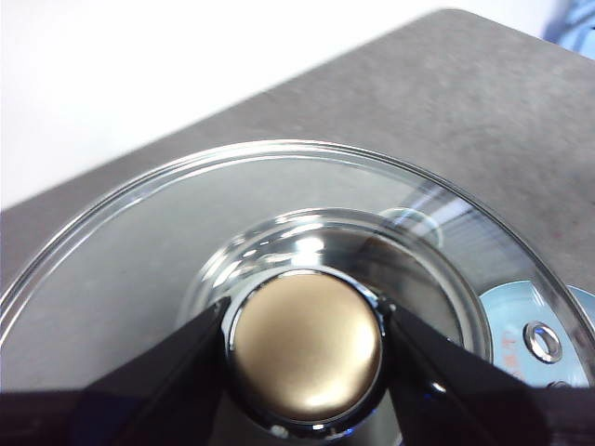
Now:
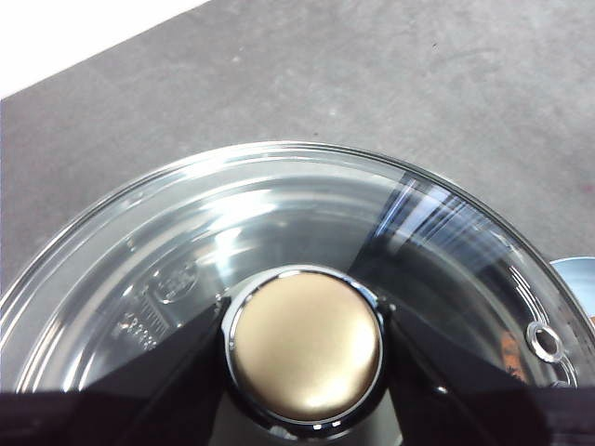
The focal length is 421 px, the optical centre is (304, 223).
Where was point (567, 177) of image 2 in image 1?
[541, 226]
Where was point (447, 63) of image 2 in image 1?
[457, 136]
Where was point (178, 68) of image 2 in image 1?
[255, 132]
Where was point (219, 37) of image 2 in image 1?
[286, 111]
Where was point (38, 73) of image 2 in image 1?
[158, 132]
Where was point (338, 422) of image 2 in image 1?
moved
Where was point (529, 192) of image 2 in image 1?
hidden
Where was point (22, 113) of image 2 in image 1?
[148, 160]
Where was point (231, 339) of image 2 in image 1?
moved
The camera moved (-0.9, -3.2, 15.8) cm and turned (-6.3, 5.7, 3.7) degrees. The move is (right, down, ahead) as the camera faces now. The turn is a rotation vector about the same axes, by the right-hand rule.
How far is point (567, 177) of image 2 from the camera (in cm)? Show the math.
Match in image 1: (541, 226)
Lens distortion: small
Without the rotation = (541, 226) rotated by (6.3, -5.7, -3.7) degrees = (488, 167)
Parallax in x = 488 - 567 = -79 px
Pixels from centre = 488 - 304 = 184 px
Depth = (focal length × move right - pixels from centre × move ahead) / parallax = (421 × (-0.9) - 184 × 15.8) / (-79) = (-378.9 - 2907.2) / (-79) = -3286.1 / (-79) = 41.6 cm
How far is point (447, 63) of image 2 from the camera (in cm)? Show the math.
Match in image 1: (457, 136)
Lens distortion: small
Without the rotation = (457, 136) rotated by (6.3, -5.7, -3.7) degrees = (408, 81)
Parallax in x = 408 - 447 = -39 px
Pixels from centre = 408 - 304 = 104 px
Depth = (focal length × move right - pixels from centre × move ahead) / parallax = (421 × (-0.9) - 104 × 15.8) / (-39) = (-378.9 - 1643.2) / (-39) = -2022.1 / (-39) = 51.8 cm
